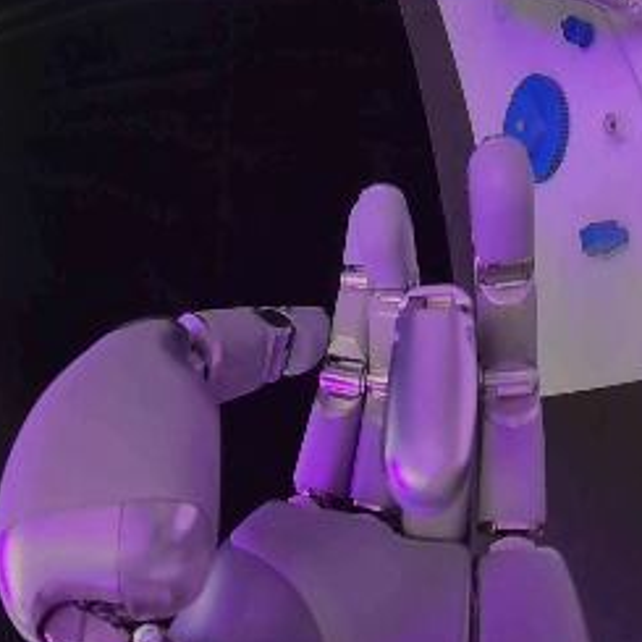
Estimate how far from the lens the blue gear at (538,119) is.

196 millimetres.

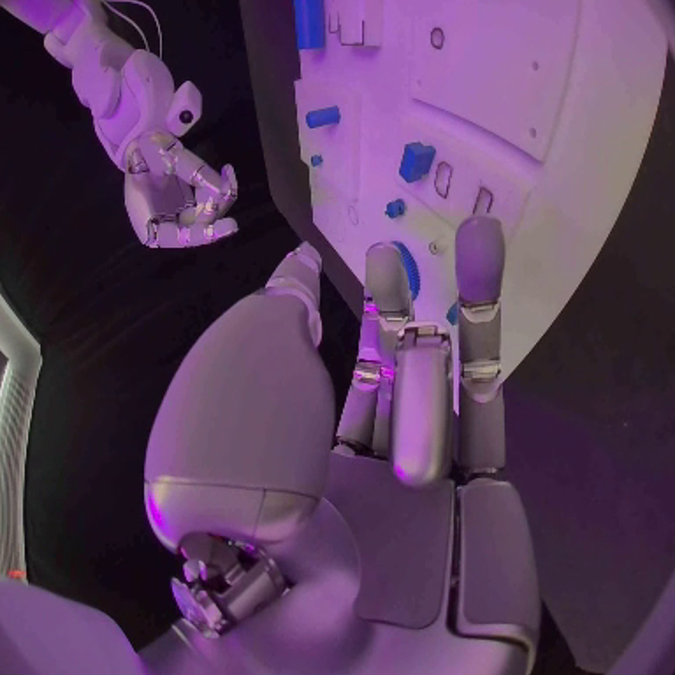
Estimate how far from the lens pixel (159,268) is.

945 millimetres.

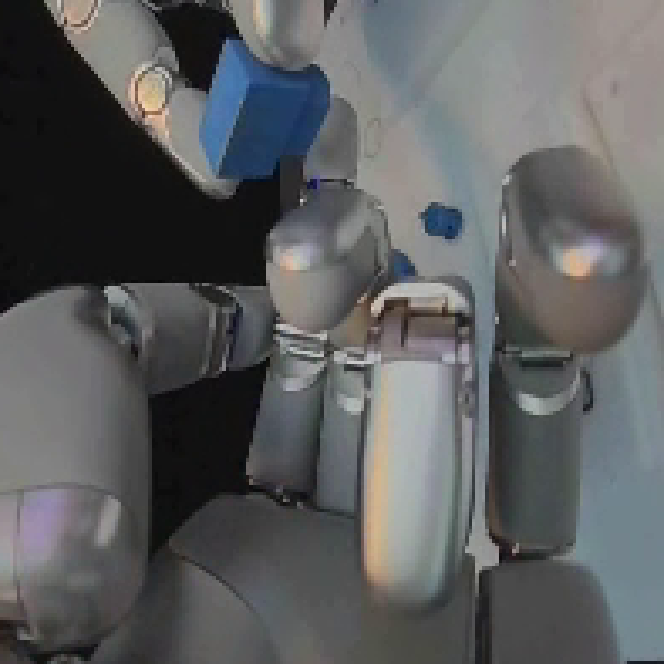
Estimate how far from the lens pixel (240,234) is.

802 millimetres.

